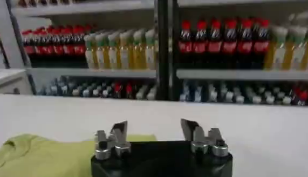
**Question:** Depth of the shirt at (x=36, y=161) from the viewer in mm?
**Answer:** About 285 mm

**Question:** distance camera the point at (x=274, y=6)
I need it in mm.
**Answer:** About 1036 mm

**Question:** Estimate the distance that separates the shirt at (x=36, y=161) and the point at (x=87, y=0). I need it in mm.
**Answer:** About 957 mm

**Question:** the depth at the point at (x=184, y=79) in mm?
**Answer:** About 1112 mm

**Question:** Tell me if the point at (x=231, y=88) is nearer to the camera than 700 mm. Yes or no?
**Answer:** No

**Question:** Would you say the point at (x=87, y=0) is behind the point at (x=251, y=0), depth-wise, from the camera's view? Yes or no?
**Answer:** Yes

